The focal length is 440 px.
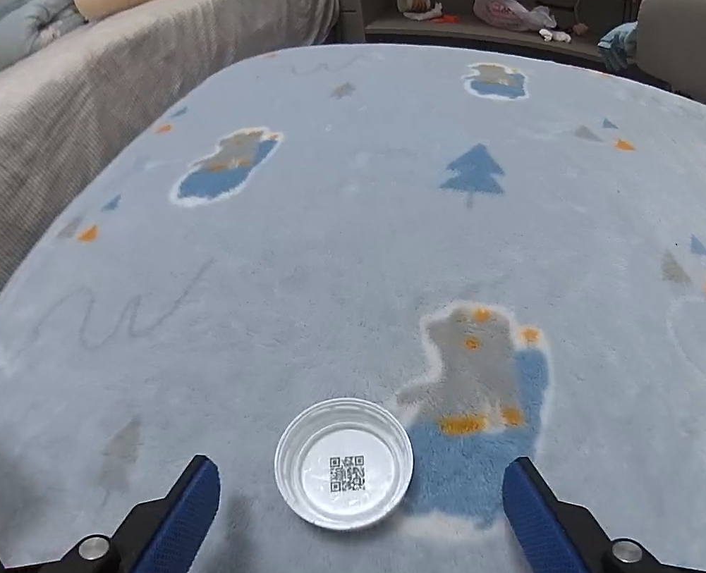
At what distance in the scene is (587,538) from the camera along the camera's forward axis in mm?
67

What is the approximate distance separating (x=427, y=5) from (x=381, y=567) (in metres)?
1.36

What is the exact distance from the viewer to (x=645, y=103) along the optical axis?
304 millimetres

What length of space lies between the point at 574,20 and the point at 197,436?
55.98 inches

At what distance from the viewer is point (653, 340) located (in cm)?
14.3

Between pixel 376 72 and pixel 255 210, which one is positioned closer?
pixel 255 210

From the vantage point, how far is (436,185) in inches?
8.61

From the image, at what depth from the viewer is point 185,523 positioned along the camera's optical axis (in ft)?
0.28

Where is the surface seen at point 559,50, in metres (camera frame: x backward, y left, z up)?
(-0.856, -0.488, 0.595)

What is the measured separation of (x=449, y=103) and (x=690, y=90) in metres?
0.62

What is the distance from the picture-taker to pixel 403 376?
0.476 ft

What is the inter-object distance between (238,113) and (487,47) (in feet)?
2.95

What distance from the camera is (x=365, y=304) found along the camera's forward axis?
6.63 inches

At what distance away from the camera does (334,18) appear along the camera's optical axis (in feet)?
3.95

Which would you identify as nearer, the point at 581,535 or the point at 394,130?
the point at 581,535

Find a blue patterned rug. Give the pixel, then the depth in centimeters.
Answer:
(433,243), 18.9 centimeters

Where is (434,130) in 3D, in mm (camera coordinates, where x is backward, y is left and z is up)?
(-261, -50, 100)

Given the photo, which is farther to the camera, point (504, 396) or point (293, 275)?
point (293, 275)

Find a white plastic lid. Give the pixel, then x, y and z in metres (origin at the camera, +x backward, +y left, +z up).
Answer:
[343,474], at (-0.123, 0.003, -0.057)
